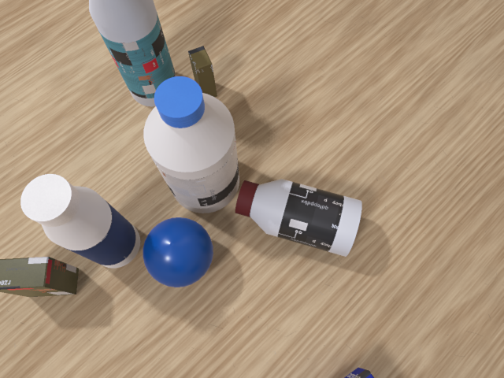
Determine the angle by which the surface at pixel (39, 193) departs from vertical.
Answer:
about 90°
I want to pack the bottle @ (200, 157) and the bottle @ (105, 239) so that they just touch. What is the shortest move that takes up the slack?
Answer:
about 1.7 in
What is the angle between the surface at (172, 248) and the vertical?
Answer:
about 83°
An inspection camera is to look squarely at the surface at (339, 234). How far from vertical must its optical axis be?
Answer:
about 36°
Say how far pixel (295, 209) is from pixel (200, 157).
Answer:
about 3.6 in
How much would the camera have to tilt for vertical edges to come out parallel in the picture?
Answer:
about 70°
